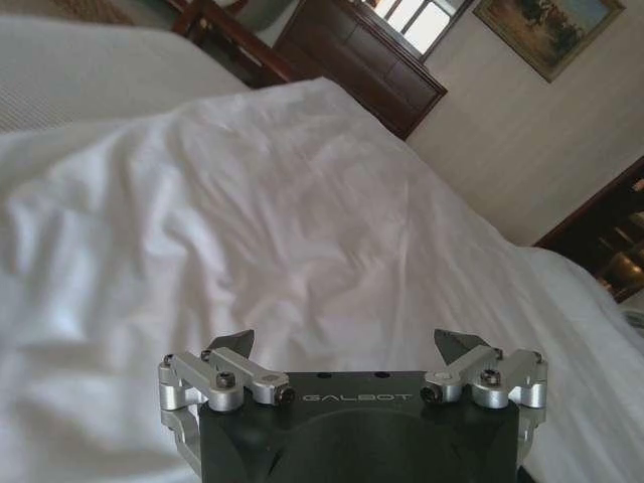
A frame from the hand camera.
Q1. How far into the scene is point [556, 446], counting from the camera? Measure in m.
A1. 0.53 m.

Q2. So how far is point [1, 61] from point [556, 446]? Measure in m.
A2. 1.03 m.

Q3. Which of these is closer to the viewer: point [1, 61] or point [606, 97]?
A3. Point [1, 61].

Q4. Looking at this photo, is point [71, 439] or point [490, 49] farther from where the picture was taken?
A4. Point [490, 49].

Q5. Say the depth of point [529, 58]. Measure in m.
A5. 2.99 m.

